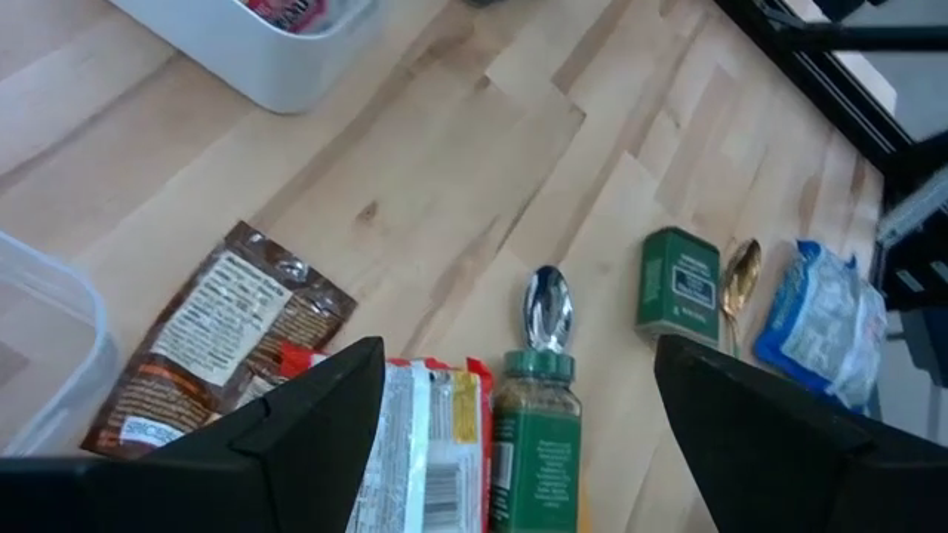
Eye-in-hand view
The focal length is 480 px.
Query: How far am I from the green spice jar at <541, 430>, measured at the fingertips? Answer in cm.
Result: roughly 17.0 cm
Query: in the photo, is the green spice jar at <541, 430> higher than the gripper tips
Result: no
